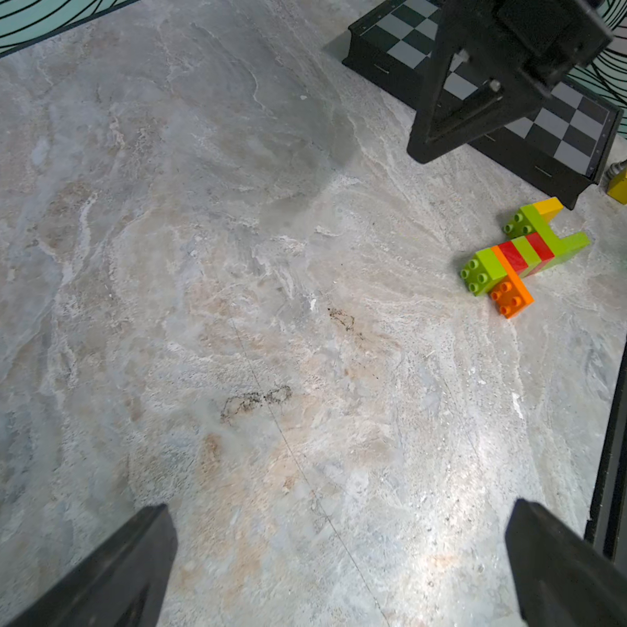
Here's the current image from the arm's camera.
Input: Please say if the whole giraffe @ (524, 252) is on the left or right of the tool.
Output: right
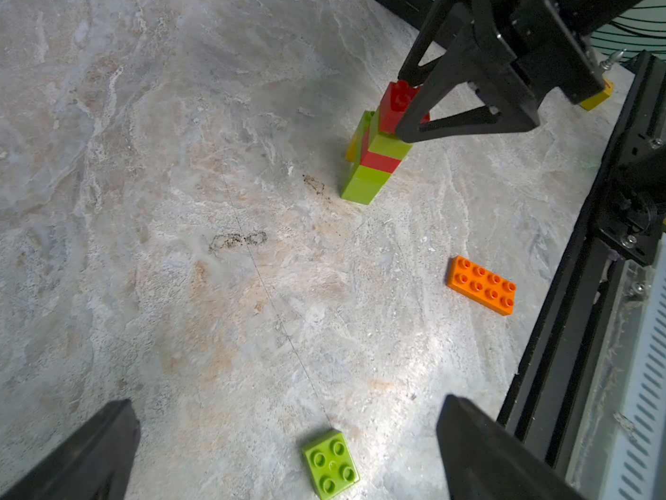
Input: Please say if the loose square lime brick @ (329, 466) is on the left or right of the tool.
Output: right
